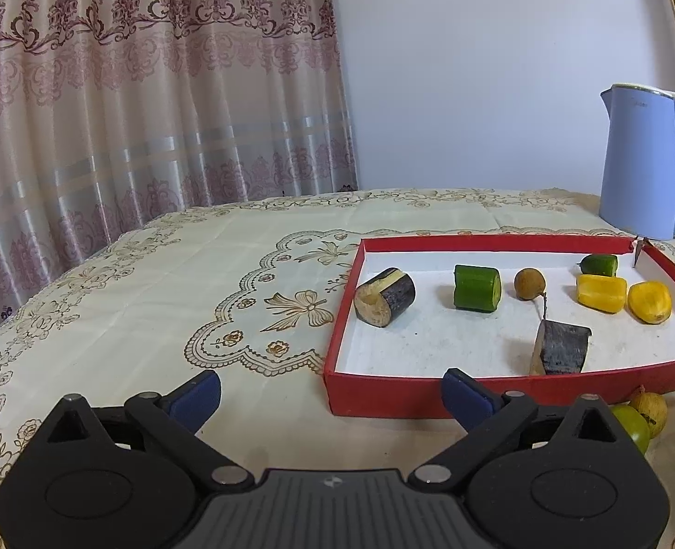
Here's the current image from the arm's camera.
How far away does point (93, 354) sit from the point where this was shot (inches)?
10.0 in.
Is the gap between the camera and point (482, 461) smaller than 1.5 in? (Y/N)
N.
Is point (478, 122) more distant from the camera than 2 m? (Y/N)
N.
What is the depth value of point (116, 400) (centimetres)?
20.0 cm.
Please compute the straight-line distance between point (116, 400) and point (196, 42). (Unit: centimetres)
101.0 cm.
